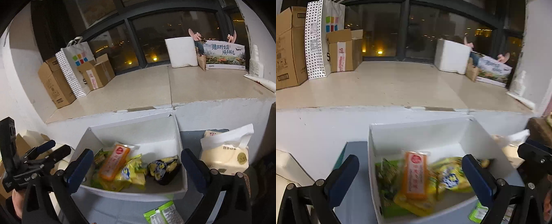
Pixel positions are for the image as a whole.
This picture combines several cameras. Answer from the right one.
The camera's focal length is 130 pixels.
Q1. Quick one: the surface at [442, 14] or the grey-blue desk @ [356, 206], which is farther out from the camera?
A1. surface at [442, 14]

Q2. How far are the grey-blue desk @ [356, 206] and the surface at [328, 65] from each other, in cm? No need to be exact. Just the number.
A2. 59

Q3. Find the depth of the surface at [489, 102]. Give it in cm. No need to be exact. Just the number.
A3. 43

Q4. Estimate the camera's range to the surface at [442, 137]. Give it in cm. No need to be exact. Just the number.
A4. 35

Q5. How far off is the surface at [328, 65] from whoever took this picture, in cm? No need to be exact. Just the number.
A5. 47

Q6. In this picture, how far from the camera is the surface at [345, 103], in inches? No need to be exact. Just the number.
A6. 12

